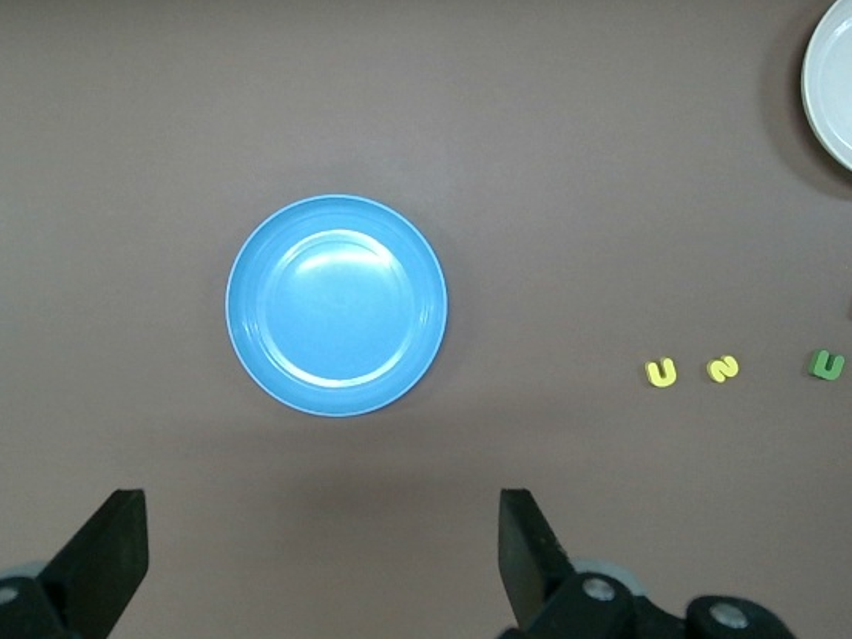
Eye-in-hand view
What would you say the width of the blue plate located at column 335, row 283 is (m)?
=> 0.197 m
Say the depth of the blue plate located at column 335, row 283. (Unit: m)
=> 0.551 m
Estimate the true distance between the blue plate located at column 335, row 283 and the small yellow arch-shaped foam letter located at column 661, row 375. (Unit: m)
=> 0.309 m
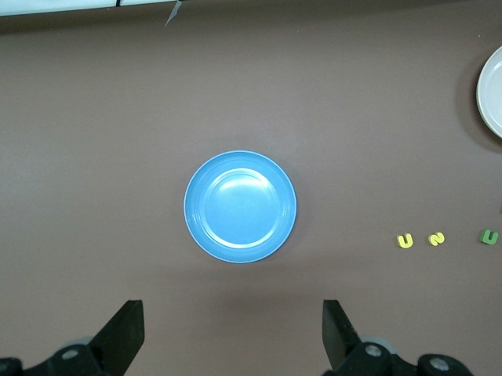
Say the depth of the small yellow arch-shaped foam letter located at column 403, row 243. (Unit: m)
=> 0.542 m
Estimate the true distance between the small yellow arch-shaped foam letter located at column 403, row 243 and the blue plate located at column 239, row 196. (Unit: m)
=> 0.306 m
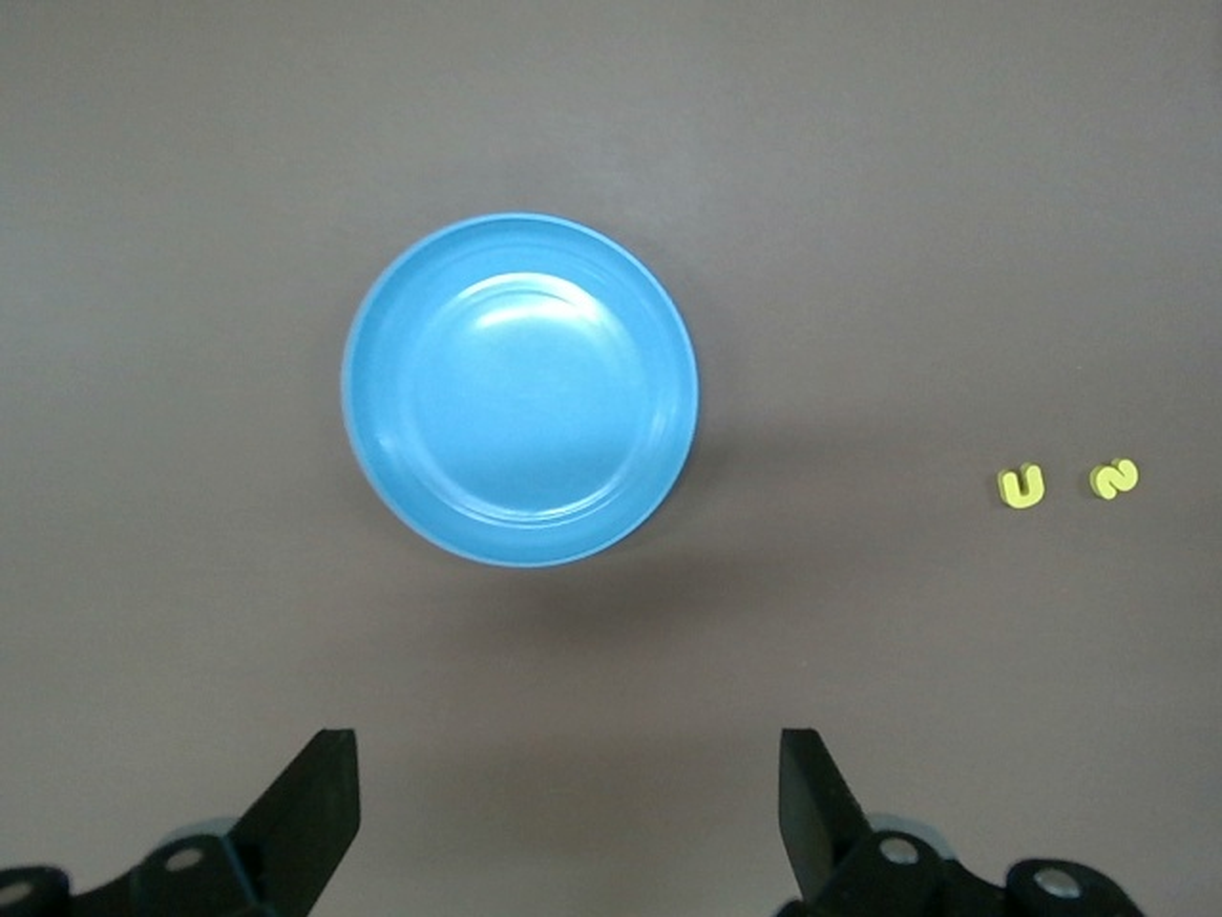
Say the depth of the small yellow arch-shaped foam letter located at column 1020, row 486. (Unit: m)
=> 0.446 m
Estimate the true distance between the blue plate located at column 520, row 363 and the small yellow arch-shaped foam letter located at column 1020, row 486. (Unit: m)
=> 0.309 m
